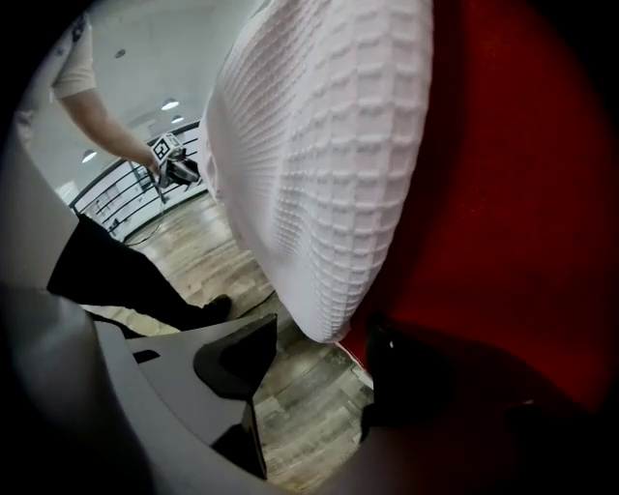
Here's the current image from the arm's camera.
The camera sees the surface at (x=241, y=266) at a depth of 89 centimetres.
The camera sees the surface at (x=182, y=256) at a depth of 96 centimetres.
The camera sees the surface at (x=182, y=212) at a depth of 147 centimetres.
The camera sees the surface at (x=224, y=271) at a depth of 87 centimetres.
